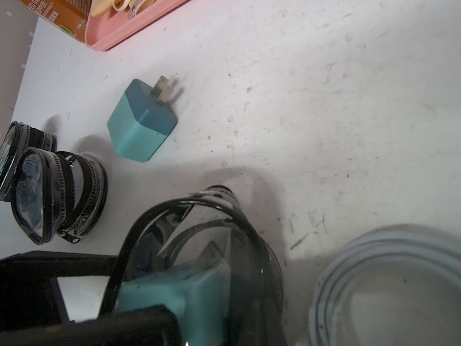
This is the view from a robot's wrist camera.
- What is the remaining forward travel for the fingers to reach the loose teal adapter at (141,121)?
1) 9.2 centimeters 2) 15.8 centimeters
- 1)
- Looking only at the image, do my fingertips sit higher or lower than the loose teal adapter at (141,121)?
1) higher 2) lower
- 2)
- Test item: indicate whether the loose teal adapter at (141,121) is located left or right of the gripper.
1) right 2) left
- 2)
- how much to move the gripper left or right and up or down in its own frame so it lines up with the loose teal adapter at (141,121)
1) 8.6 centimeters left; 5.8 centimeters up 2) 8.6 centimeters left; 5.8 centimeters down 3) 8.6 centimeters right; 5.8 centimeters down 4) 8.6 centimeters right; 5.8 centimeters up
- 1)
